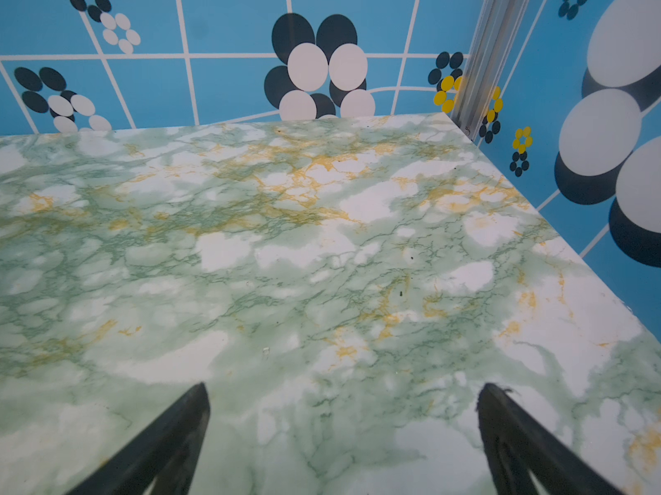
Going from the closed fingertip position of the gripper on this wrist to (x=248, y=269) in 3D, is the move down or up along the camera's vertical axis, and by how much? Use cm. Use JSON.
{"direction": "up", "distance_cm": 3.3}

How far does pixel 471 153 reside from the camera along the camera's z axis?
339 millimetres

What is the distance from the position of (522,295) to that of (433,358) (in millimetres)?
92

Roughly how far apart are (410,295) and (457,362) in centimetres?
5.2

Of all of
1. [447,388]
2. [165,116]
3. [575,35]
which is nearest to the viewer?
[447,388]

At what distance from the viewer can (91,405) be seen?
164 mm

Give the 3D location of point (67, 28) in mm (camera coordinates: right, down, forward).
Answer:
(-295, -231, 321)

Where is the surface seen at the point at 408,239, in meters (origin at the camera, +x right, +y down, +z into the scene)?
(0.071, -0.007, 0.246)

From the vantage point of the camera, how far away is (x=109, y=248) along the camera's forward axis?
238 millimetres

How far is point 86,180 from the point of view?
0.975 ft

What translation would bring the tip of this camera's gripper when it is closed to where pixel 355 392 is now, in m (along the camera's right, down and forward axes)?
(0.012, 0.032, 0.072)

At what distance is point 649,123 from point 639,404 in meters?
0.220

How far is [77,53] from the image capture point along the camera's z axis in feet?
1.105

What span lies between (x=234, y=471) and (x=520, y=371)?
0.573 ft

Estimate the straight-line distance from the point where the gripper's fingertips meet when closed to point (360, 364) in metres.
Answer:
0.086

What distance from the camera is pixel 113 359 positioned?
17.9cm

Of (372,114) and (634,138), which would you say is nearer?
(634,138)

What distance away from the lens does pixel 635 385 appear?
16.7cm

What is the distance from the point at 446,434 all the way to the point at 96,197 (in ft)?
1.145

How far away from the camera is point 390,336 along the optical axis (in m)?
0.189

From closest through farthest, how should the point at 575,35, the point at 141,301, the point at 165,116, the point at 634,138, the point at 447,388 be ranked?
the point at 447,388 → the point at 141,301 → the point at 634,138 → the point at 575,35 → the point at 165,116

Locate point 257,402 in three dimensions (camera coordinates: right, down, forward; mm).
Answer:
(-42, 84, 164)

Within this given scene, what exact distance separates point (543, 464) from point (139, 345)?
0.211 m

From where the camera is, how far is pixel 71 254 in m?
0.233

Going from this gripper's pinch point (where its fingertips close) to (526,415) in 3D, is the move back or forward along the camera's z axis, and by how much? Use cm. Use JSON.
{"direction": "back", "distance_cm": 1.8}

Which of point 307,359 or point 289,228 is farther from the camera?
point 289,228

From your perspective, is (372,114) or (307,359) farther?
(372,114)
